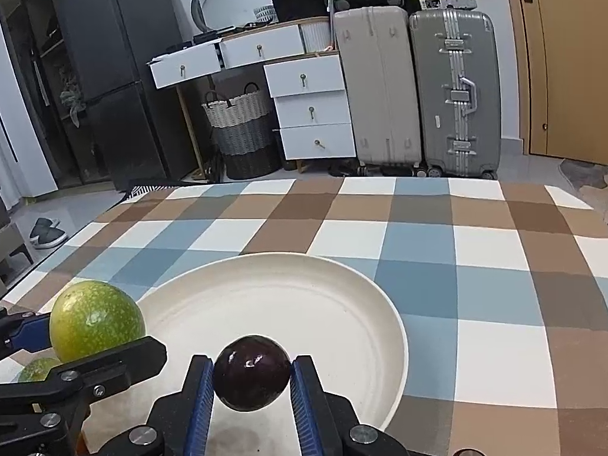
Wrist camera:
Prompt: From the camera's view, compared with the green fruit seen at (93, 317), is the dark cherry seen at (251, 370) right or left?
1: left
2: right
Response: 2

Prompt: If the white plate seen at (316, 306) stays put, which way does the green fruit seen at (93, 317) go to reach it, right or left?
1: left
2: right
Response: 2

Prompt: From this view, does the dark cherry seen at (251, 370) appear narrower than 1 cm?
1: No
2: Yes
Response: 1

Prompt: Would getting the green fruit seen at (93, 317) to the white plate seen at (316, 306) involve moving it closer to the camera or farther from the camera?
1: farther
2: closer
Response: 1

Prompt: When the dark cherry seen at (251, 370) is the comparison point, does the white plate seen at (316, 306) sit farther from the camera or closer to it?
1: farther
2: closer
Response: 1

